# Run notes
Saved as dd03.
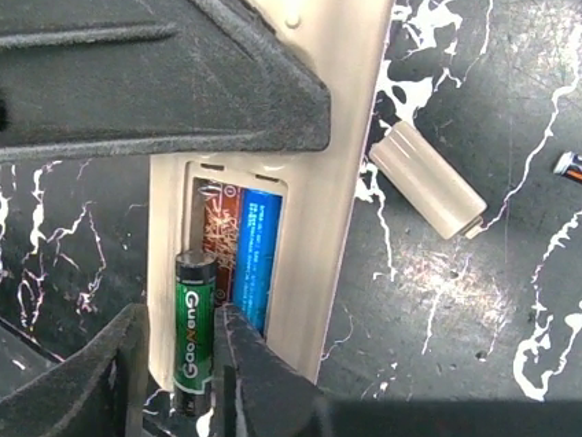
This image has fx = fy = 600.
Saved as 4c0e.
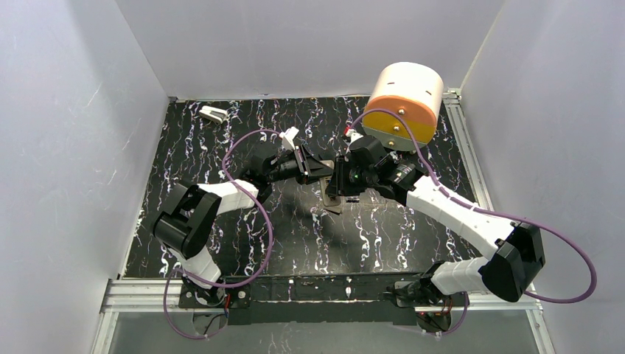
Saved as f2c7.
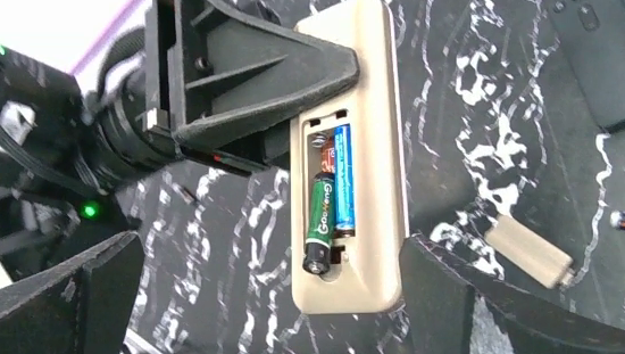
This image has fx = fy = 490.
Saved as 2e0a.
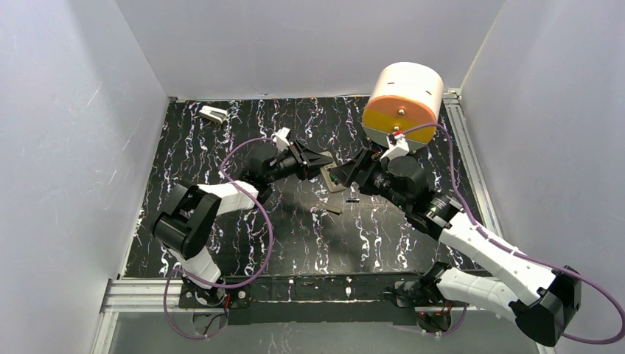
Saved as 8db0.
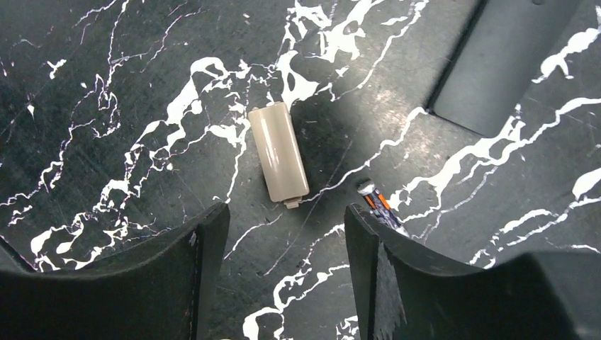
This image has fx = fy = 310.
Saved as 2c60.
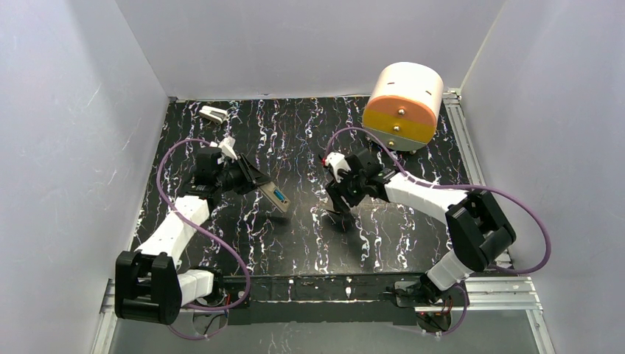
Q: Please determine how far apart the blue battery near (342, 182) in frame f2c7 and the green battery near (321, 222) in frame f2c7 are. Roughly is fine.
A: Approximately 2 centimetres
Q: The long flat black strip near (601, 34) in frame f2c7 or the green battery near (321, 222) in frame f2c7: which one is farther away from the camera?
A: The long flat black strip
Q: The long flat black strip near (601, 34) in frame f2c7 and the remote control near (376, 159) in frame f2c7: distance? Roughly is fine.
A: Approximately 22 centimetres
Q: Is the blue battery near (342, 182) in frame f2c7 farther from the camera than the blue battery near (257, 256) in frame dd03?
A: Yes
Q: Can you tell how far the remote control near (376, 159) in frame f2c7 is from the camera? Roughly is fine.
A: Approximately 19 centimetres
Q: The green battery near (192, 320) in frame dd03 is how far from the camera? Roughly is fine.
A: Approximately 14 centimetres
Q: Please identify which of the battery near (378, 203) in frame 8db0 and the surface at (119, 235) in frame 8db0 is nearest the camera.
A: The battery near (378, 203) in frame 8db0
